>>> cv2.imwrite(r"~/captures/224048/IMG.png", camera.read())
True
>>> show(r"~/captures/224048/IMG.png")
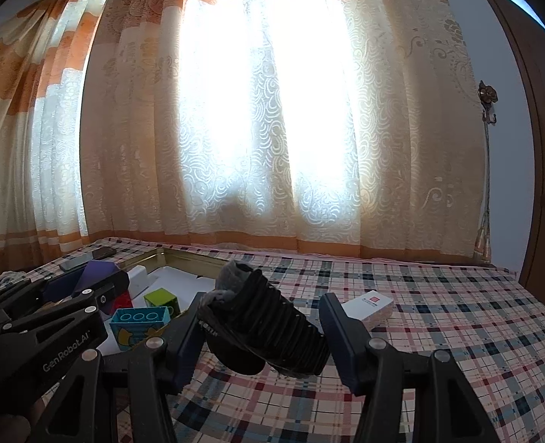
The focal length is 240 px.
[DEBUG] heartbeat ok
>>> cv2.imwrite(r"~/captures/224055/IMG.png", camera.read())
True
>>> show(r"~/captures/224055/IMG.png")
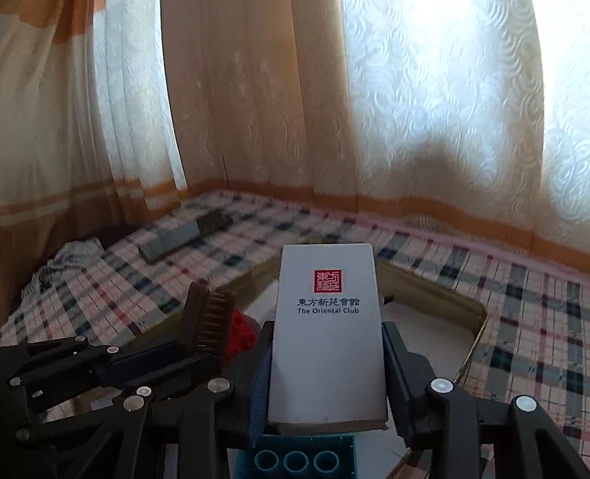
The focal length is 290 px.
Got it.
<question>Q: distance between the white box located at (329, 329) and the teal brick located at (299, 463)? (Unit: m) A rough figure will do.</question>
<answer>0.09</answer>
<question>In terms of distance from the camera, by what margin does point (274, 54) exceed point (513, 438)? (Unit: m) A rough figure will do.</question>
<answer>0.36</answer>
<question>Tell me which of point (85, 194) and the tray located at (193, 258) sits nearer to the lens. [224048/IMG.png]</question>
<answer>tray located at (193, 258)</answer>
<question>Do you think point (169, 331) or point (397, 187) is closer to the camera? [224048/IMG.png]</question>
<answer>point (169, 331)</answer>
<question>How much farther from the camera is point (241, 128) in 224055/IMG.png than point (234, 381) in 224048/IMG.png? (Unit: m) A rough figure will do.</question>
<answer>0.34</answer>
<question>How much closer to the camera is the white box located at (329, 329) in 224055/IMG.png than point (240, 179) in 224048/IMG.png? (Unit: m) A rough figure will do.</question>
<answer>0.44</answer>
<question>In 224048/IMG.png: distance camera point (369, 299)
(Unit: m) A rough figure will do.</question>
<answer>0.28</answer>
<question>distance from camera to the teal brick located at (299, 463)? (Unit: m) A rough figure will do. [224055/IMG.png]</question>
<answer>0.12</answer>
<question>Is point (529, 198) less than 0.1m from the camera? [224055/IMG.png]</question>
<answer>Nope</answer>
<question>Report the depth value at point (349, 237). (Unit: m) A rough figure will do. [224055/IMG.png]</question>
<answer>0.40</answer>
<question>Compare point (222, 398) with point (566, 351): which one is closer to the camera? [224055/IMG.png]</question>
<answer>point (222, 398)</answer>
